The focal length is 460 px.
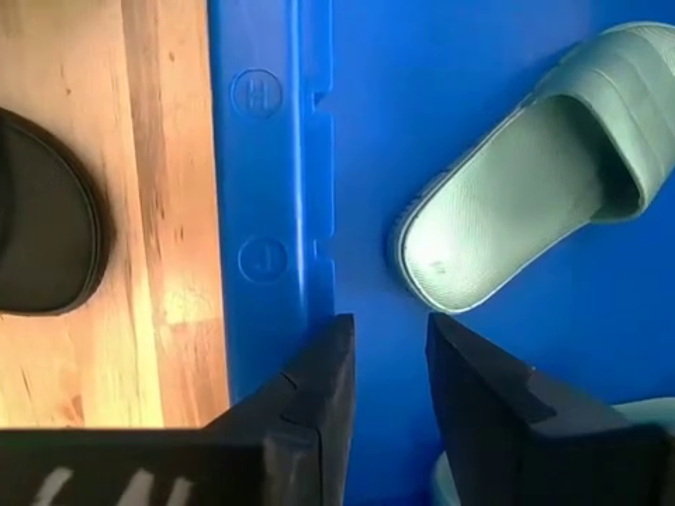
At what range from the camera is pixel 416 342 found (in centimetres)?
31.9

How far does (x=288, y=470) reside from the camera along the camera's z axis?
0.040 meters

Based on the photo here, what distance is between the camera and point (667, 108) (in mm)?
269

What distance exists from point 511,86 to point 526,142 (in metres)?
0.048

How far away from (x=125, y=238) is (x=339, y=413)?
23.6 centimetres

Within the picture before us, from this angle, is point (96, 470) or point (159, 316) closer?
point (96, 470)

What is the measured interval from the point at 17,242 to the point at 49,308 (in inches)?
1.46

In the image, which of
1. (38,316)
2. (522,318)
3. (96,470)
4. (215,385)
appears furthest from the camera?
(522,318)

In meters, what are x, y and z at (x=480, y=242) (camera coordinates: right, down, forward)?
(0.090, -0.007, 0.285)

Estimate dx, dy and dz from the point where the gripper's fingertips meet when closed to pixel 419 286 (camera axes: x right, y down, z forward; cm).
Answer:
(3.6, 0.1, 16.7)

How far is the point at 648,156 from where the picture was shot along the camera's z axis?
260 mm

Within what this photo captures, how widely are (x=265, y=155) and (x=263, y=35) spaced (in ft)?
0.071

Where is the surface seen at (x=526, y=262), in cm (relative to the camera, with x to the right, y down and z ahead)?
(12.5, 0.6, 29.8)

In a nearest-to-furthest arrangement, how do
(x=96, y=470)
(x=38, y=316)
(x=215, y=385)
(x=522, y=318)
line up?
1. (x=96, y=470)
2. (x=38, y=316)
3. (x=215, y=385)
4. (x=522, y=318)

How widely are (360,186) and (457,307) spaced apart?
0.098 meters

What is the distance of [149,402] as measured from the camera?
288mm

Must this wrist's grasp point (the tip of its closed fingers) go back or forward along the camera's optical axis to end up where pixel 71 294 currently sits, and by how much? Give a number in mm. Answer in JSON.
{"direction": "forward", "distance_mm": 133}

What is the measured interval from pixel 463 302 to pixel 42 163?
0.805 feet

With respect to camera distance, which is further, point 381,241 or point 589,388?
point 589,388

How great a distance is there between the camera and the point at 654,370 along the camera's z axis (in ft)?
1.234

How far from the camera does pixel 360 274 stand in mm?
302

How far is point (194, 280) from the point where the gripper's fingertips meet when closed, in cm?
20.3

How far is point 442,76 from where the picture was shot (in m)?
0.294

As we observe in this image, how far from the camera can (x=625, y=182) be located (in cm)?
30.0

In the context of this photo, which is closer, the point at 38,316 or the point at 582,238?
the point at 38,316

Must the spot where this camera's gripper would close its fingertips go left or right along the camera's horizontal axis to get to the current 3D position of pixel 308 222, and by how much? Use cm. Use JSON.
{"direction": "left", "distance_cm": 1.9}

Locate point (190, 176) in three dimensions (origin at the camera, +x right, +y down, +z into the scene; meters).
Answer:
(-0.087, -0.046, 0.274)
